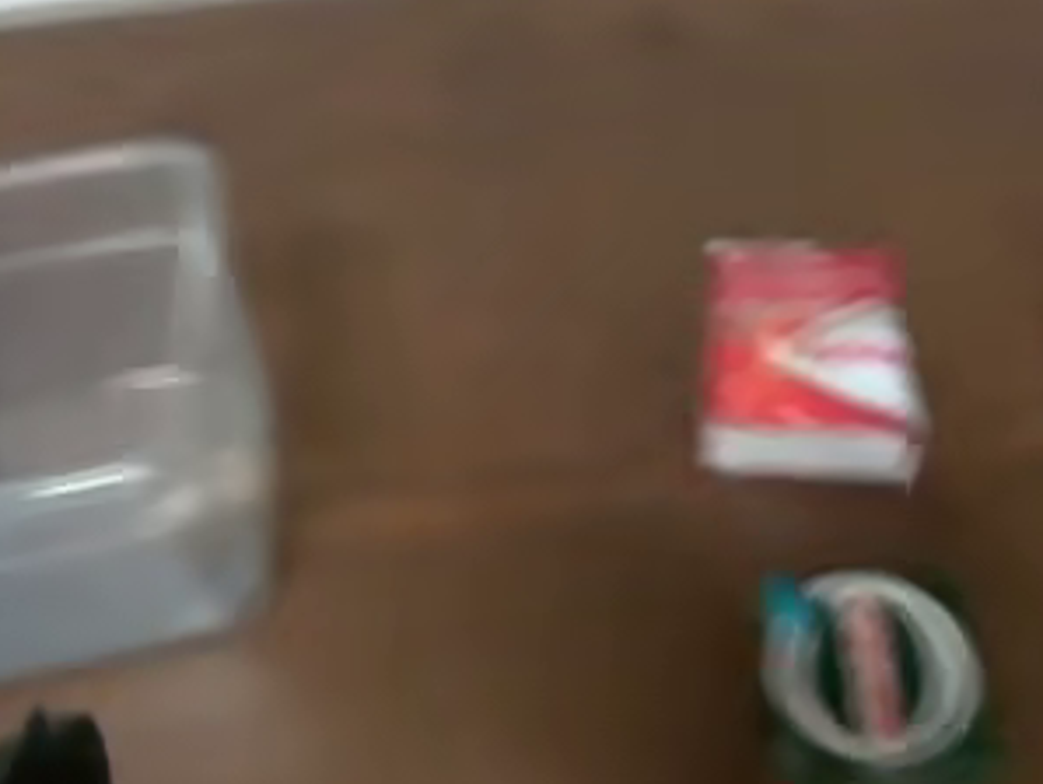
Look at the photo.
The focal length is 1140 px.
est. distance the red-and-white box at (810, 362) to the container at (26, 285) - 0.26 metres
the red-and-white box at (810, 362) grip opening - 0.07 metres
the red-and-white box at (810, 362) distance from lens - 0.38 metres
